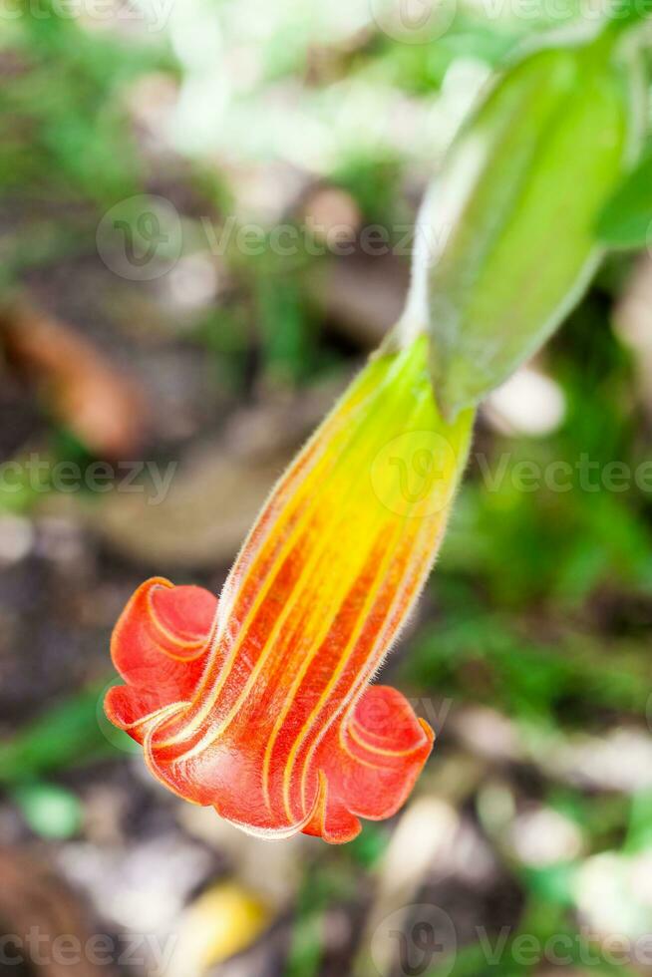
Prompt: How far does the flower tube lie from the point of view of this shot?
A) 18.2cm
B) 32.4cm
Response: B)

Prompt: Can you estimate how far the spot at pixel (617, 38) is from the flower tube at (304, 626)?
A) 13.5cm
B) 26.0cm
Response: A)

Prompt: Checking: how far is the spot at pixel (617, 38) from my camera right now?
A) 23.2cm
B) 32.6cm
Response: B)

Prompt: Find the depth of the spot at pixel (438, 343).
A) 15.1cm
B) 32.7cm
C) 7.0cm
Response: B)

